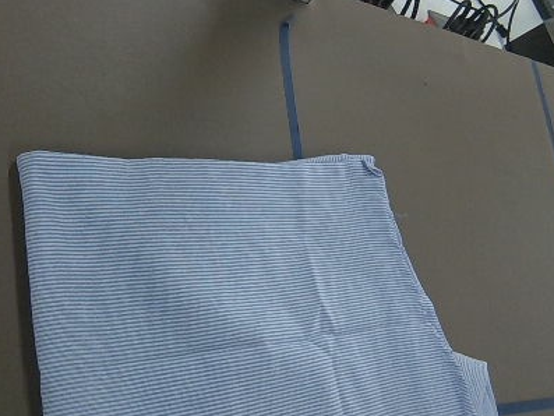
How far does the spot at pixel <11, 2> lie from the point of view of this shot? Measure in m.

0.428 m

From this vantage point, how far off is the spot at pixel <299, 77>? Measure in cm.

57.4 cm

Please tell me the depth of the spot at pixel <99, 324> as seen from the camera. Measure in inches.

15.6 in

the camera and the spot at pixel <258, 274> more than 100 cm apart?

No

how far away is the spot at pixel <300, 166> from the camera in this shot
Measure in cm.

53.2 cm

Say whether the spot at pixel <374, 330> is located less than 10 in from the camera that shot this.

No

